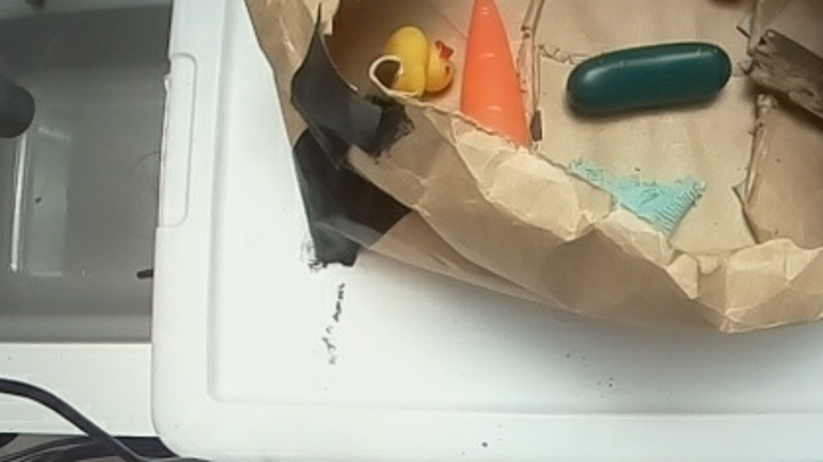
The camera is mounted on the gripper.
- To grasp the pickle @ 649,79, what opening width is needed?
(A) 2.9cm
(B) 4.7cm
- (A)
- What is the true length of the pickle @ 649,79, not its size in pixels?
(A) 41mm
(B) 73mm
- (B)
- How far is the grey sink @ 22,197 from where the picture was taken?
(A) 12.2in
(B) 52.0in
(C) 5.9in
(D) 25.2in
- (A)
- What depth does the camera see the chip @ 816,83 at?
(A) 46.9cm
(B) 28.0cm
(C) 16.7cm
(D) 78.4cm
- (B)
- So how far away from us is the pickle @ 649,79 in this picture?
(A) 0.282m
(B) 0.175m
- (A)
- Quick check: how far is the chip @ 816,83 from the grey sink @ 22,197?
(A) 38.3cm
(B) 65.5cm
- (A)
